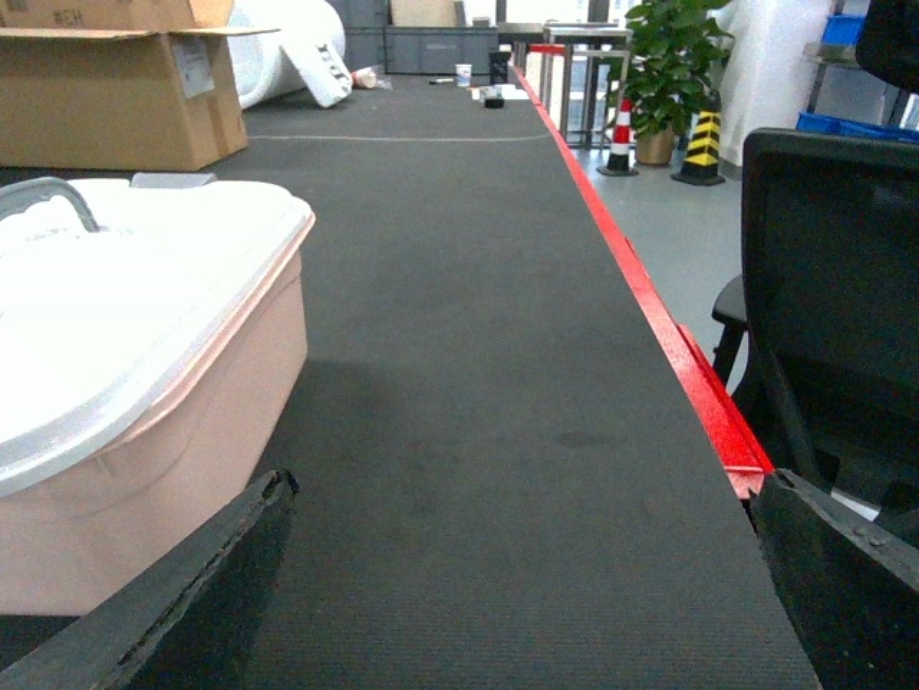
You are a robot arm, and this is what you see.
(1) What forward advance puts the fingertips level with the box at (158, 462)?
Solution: 0.122 m from the fingertips.
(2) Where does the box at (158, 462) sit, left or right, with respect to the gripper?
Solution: For the box at (158, 462), it's left.
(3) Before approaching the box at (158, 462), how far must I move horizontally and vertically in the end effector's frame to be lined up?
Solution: Shift 0.151 m left and 0.101 m down.
